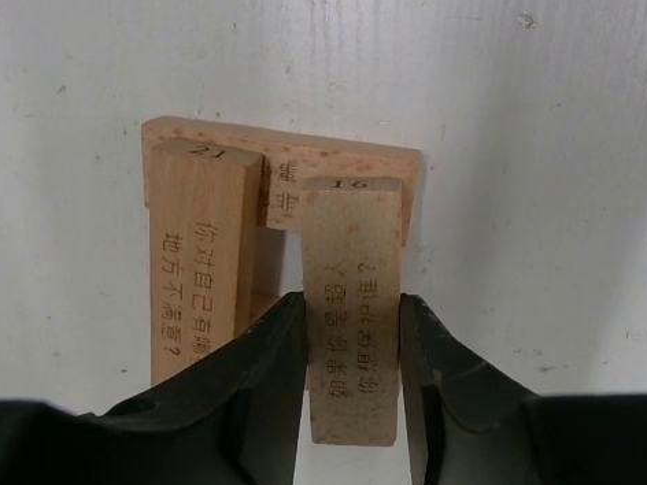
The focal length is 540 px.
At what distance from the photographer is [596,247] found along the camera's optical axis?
0.15 meters

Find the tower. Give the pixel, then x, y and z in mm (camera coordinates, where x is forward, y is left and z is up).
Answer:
[284, 165], at (142, 10, 20)

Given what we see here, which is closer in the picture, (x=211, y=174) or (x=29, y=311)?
(x=211, y=174)

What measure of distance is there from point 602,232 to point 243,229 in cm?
9.9

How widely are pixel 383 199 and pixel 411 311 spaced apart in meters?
0.03

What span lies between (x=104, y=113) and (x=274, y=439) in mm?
110

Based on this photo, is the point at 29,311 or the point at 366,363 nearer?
the point at 366,363

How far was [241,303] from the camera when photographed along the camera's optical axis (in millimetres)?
149

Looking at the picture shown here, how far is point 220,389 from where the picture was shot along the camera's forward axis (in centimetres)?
8.4

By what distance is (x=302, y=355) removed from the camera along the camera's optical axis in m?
0.14

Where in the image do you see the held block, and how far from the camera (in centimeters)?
[352,233], 13.0 centimeters

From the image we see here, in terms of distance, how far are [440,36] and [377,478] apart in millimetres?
153

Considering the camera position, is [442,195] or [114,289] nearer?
[442,195]

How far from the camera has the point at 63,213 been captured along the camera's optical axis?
0.18 meters

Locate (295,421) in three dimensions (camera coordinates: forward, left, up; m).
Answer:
(0.128, 0.007, -0.042)

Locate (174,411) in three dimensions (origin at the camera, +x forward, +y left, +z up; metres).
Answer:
(0.073, 0.020, -0.023)

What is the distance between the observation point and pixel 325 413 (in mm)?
151

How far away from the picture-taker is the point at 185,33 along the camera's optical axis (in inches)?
5.86

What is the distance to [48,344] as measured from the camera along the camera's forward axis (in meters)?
0.20
